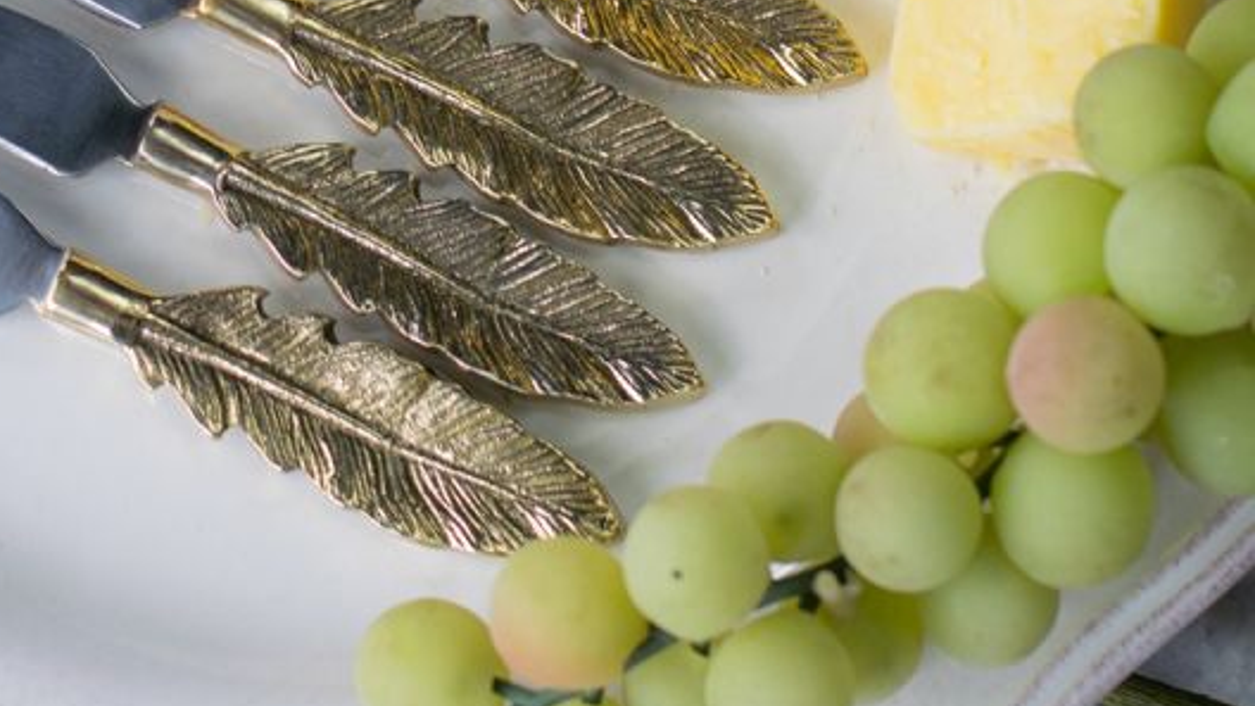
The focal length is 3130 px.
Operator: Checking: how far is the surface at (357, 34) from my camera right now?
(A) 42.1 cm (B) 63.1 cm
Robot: (A)
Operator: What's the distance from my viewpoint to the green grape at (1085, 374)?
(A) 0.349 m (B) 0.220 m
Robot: (A)
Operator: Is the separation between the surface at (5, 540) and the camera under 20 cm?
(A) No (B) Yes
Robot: (A)
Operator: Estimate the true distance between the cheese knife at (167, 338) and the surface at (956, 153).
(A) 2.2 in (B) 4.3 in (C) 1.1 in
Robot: (B)
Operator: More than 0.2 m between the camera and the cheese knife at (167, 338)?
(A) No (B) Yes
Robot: (B)
